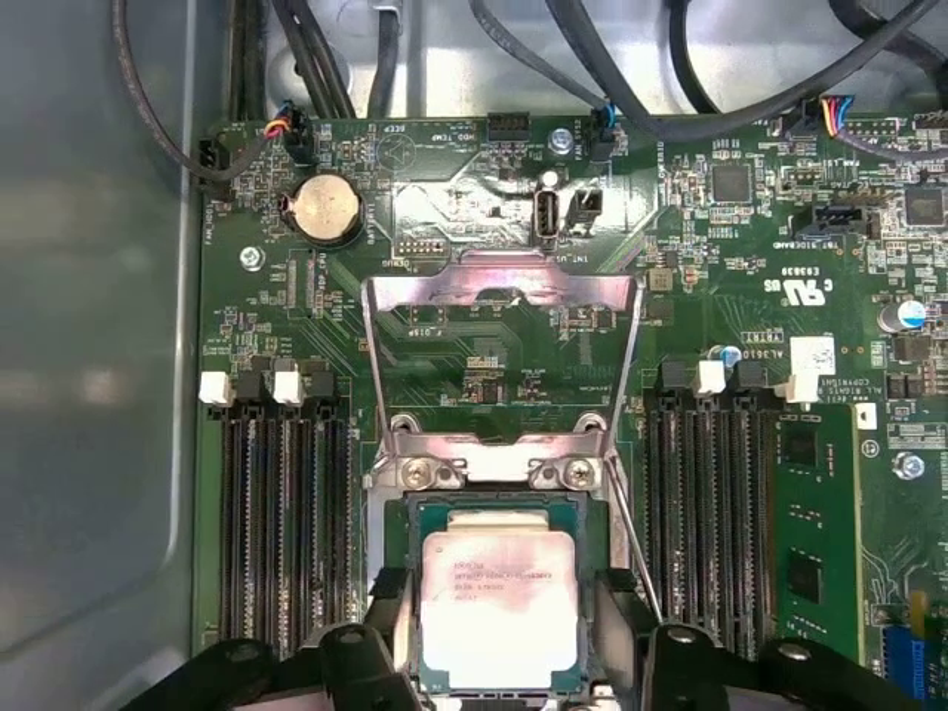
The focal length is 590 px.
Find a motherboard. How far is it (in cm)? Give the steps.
Location: (772, 341)
Edges: (570, 618), (582, 116)
Span in pixels = √((582 - 570)² + (618 - 116)²) = 502 px
Physical span ≈ 14.8 cm
Distance = focal length × physical span / span in pixels = 590 × 14.8 / 502 = 17.4 cm
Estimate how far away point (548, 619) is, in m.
0.162
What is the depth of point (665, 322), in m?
0.176
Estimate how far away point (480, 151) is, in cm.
18.1
